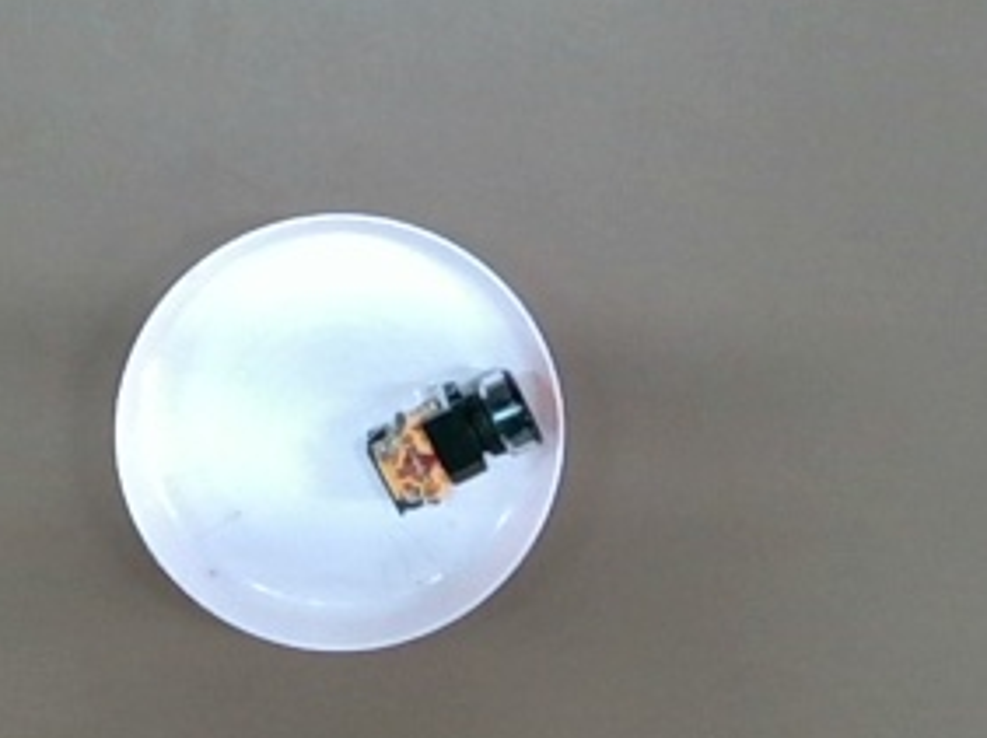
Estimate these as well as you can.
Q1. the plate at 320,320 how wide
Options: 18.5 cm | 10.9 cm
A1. 18.5 cm

